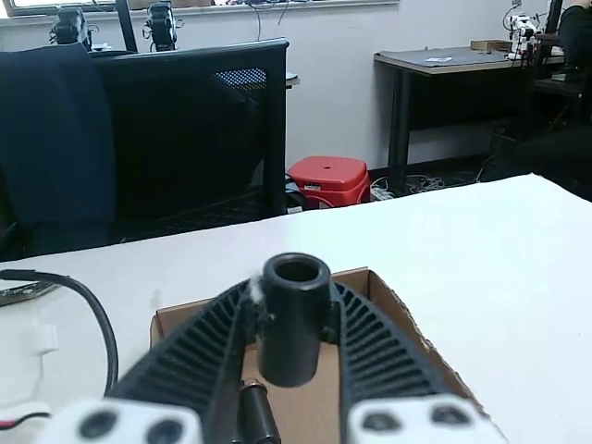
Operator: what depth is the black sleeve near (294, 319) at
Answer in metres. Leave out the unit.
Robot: 0.118
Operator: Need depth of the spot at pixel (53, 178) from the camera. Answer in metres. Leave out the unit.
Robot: 0.455
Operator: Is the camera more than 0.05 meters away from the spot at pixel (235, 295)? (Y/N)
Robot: Y.
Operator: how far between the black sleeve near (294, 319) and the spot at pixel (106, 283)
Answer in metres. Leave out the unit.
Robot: 0.332
